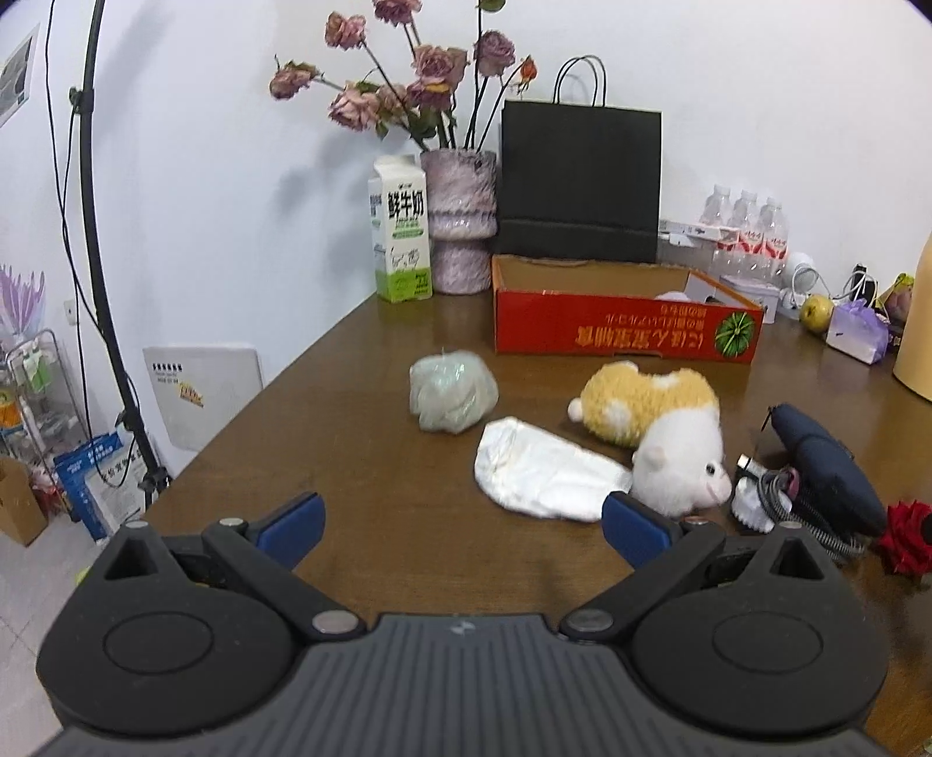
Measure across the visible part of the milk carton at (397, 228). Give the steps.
Actual size ≈ 8.8 cm
Endpoints: (371, 230), (427, 226)
Size in pixels = √((427 - 371)² + (230 - 226)²) = 56 px
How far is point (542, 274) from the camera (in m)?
0.649
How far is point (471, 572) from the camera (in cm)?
21.0
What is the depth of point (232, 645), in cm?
4.8
